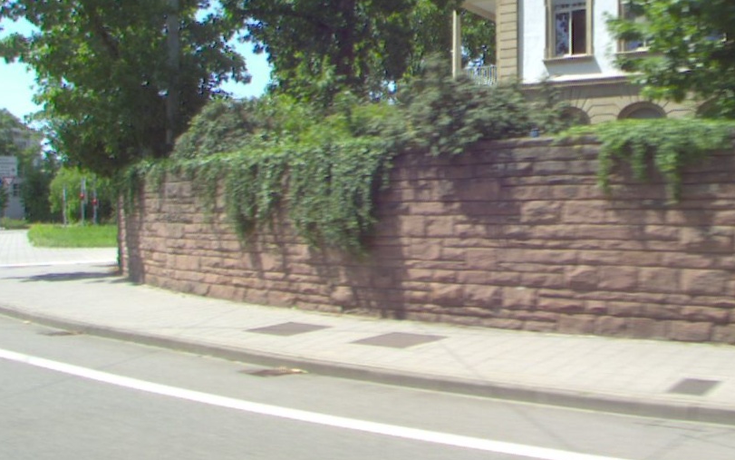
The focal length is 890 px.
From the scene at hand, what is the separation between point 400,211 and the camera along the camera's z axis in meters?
12.7

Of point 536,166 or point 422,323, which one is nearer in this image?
point 536,166

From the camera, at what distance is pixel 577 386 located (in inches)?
320

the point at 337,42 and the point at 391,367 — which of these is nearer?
the point at 391,367

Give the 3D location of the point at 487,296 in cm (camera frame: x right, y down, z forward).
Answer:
(160, 85, 1171)

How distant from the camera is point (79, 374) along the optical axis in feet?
32.0

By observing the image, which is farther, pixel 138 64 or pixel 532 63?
pixel 532 63

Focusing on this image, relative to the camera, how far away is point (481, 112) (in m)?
11.7

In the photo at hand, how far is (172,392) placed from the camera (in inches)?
340

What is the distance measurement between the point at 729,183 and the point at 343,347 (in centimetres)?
484

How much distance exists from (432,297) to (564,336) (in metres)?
2.15

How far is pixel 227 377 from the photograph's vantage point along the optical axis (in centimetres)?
966

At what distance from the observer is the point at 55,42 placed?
81.3ft

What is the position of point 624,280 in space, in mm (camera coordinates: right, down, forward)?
(3104, 591, 10462)

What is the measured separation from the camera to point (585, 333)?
424 inches

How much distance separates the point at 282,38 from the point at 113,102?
18.6ft

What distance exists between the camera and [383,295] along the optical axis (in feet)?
42.6

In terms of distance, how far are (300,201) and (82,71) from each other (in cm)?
1070

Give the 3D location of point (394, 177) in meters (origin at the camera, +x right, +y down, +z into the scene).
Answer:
(0.41, -0.72, 12.76)

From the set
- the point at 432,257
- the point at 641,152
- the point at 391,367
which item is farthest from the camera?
the point at 432,257

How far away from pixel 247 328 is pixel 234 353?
1.52 meters

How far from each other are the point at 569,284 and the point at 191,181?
8806mm

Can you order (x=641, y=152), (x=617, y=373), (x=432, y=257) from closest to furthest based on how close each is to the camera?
(x=617, y=373)
(x=641, y=152)
(x=432, y=257)
